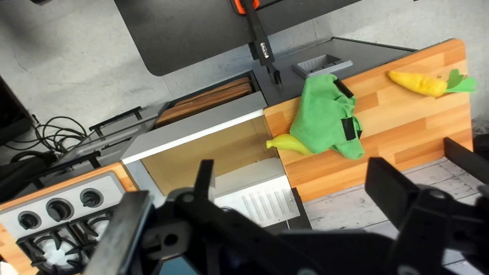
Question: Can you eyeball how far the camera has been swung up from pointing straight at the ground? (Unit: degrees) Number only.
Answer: 22

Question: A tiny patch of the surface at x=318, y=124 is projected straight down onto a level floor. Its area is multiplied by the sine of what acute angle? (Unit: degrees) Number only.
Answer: 76

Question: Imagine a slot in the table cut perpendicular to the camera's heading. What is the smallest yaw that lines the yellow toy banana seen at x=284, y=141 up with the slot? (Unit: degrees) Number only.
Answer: 8

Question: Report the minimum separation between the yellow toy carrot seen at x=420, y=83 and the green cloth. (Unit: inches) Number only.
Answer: 2.7

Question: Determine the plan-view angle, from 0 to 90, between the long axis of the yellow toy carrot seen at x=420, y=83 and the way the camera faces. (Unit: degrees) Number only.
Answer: 90

